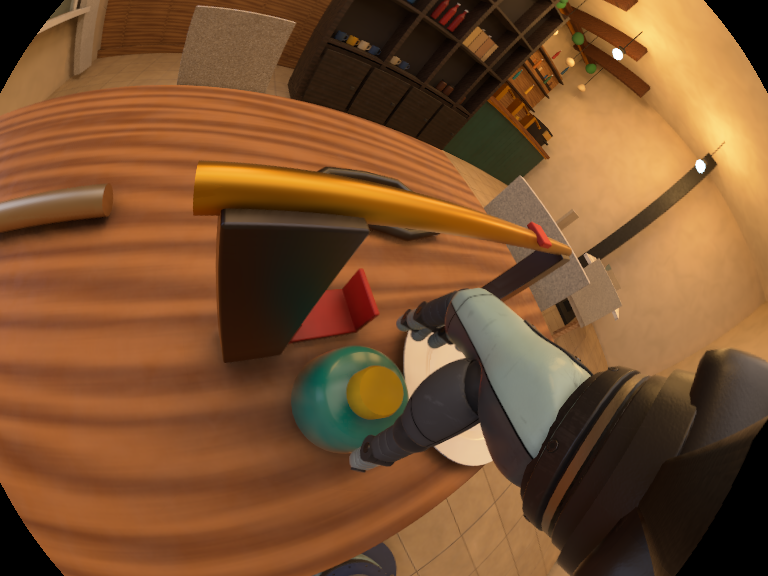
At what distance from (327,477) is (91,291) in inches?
12.11

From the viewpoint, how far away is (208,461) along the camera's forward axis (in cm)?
15.1

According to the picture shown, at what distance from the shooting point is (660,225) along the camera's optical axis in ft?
8.84

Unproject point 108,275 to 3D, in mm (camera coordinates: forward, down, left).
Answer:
(160, -13, 288)

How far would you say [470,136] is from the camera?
10.949ft

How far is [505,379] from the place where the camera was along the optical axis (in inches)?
2.88

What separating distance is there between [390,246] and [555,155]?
19.812 ft

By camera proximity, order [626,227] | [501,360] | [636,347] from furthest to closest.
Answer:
[636,347]
[626,227]
[501,360]

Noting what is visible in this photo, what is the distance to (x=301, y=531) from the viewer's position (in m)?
0.15

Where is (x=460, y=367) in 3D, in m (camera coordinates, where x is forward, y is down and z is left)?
(0.094, 0.031, -0.029)

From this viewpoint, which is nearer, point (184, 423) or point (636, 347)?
point (184, 423)

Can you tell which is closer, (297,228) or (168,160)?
(297,228)

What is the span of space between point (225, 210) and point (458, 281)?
44.3cm

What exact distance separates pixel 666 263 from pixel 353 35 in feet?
19.27

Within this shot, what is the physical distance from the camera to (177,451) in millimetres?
139

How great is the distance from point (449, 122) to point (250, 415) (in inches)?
138.57

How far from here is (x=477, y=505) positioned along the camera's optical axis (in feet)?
3.30

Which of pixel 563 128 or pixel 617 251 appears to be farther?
pixel 563 128

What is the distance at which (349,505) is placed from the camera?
192mm

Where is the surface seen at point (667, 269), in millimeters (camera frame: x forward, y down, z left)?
(2661, -337, -5157)

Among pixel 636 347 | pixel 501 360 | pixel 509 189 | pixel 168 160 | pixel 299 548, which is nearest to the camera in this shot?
pixel 501 360

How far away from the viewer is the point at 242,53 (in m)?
0.71

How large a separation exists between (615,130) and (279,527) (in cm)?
651.4
